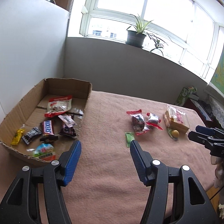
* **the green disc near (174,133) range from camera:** 28.9 cm
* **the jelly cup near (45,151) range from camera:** 15.1 cm
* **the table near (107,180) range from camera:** 16.2 cm
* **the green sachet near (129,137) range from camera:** 25.2 cm
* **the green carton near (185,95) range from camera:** 83.0 cm
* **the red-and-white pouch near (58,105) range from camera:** 25.5 cm
